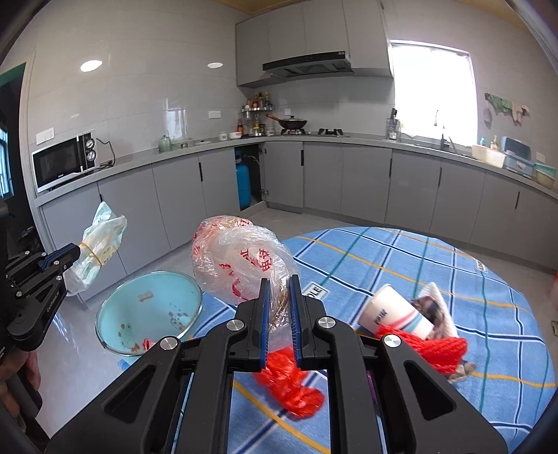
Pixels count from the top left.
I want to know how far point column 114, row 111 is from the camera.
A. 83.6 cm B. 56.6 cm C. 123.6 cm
C
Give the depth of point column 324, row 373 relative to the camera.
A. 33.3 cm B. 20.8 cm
B
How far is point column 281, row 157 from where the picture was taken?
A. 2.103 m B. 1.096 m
A
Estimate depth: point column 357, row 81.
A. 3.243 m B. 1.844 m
B
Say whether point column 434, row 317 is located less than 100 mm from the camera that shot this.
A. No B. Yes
A
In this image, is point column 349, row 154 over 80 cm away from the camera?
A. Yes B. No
A
